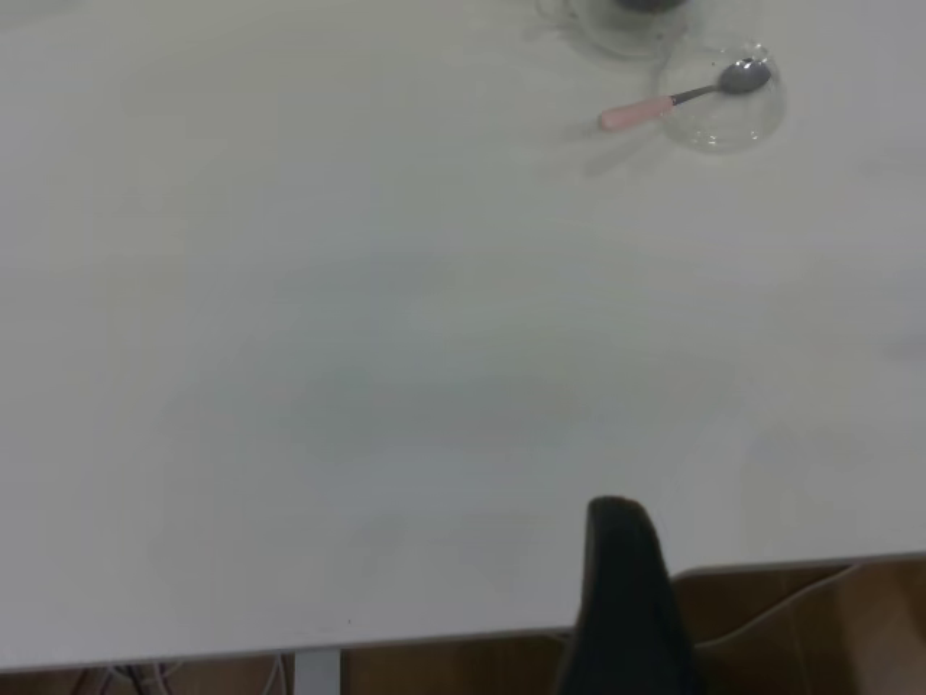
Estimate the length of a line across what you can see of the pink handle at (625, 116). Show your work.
Physical span ≈ 5.1 cm
Endpoints: (599, 123), (673, 104)
Span in pixels = sqrt((673 - 599)^2 + (123 - 104)^2) = 76 px
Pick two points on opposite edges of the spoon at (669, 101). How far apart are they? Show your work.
Physical span ≈ 12.0 cm
Endpoints: (599, 125), (768, 68)
Span in pixels = sqrt((768 - 599)^2 + (125 - 68)^2) = 178 px
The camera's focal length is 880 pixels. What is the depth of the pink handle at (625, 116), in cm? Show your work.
Distance = focal length * physical span / span in pixels = 880 * 5.1 / 76 = 59.1 cm
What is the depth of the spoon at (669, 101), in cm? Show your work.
Distance = focal length * physical span / span in pixels = 880 * 12.0 / 178 = 59.3 cm
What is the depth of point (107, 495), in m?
0.481
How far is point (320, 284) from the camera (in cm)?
53.4
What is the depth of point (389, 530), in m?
0.470
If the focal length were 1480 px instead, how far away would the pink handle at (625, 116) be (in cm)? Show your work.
Distance = focal length * physical span / span in pixels = 1480 * 5.1 / 76 = 99.3 cm
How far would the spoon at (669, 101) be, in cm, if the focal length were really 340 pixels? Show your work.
Distance = focal length * physical span / span in pixels = 340 * 12.0 / 178 = 22.9 cm
